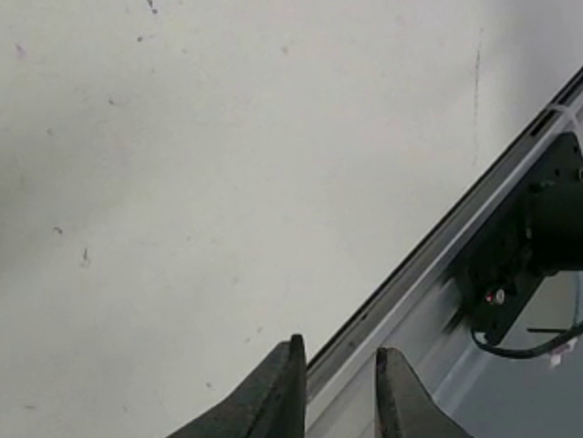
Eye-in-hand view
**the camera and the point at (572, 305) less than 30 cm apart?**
no

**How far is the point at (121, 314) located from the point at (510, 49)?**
360 mm

